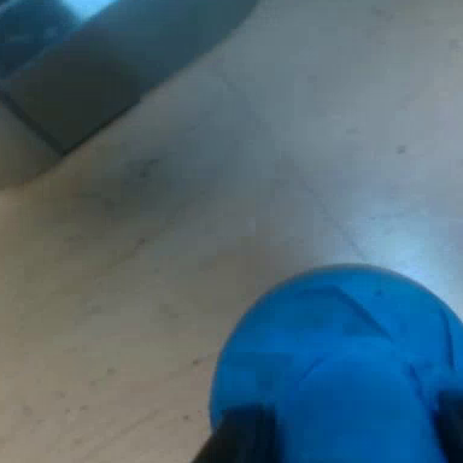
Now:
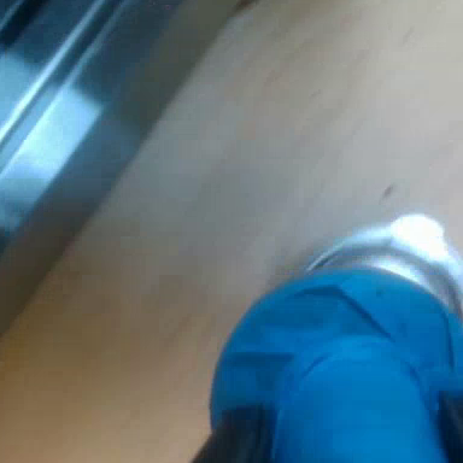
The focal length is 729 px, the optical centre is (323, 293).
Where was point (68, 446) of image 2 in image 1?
[329, 94]
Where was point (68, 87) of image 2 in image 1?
out of view
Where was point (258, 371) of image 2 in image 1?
moved
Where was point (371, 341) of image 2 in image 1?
moved
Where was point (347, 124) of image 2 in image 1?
out of view
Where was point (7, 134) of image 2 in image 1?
out of view
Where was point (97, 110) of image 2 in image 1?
out of view
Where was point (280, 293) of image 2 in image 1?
moved
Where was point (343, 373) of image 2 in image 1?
moved
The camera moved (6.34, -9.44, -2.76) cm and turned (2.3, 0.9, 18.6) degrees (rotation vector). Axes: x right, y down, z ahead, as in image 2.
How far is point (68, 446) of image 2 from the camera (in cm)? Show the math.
Match in image 1: (329, 94)
Lens distortion: small
Corrected for the turn = (329, 94) rotated by (-2.3, -0.9, -18.6) degrees = (259, 135)
Parallax in y = 135 - 446 = -311 px
Pixels from centre = 135 - 293 = -158 px
Depth = (focal length * move down - pixels from centre * move ahead) / parallax = (729 * (-9.44) - (-158) * (-2.76)) / (-311) = (-6881.76 - 436.08) / (-311) = -7317.84 / (-311) = 23.5 cm
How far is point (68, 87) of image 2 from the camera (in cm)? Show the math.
Match in image 1: out of view, so can't triangulate
Depth by eye: about 18.8 cm
